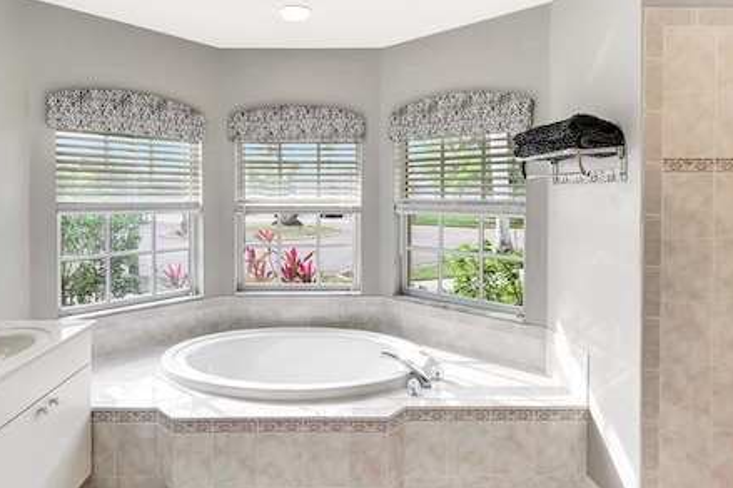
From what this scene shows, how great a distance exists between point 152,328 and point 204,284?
0.43 m

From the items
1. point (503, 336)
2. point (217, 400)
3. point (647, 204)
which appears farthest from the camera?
point (503, 336)

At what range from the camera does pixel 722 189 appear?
2091 millimetres

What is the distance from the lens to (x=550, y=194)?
2912mm

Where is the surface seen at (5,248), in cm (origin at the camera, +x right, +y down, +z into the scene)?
(-180, 2, 246)

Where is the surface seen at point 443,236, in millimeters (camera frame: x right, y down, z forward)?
(489, -57, 3434)

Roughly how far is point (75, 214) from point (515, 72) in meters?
2.67

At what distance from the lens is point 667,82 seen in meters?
2.05

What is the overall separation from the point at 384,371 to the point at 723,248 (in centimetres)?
183

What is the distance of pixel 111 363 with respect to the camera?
2.92 m

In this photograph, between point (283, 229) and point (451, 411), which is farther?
point (283, 229)

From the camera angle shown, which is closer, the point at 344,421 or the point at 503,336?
the point at 344,421

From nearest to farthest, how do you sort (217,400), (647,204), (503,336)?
(647,204) < (217,400) < (503,336)

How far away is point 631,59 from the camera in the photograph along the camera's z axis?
210 centimetres

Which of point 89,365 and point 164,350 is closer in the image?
point 89,365

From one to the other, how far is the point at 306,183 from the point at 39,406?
2.13 meters

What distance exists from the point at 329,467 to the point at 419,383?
59cm

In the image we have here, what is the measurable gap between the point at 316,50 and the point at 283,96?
1.25ft

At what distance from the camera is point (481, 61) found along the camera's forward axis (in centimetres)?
310

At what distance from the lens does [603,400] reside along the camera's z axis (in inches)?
94.9

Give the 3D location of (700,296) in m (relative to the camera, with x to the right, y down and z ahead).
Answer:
(1.28, 0.19, 2.13)

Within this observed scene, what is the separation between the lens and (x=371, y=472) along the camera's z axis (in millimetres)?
2376

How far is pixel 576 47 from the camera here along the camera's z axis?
2.55m
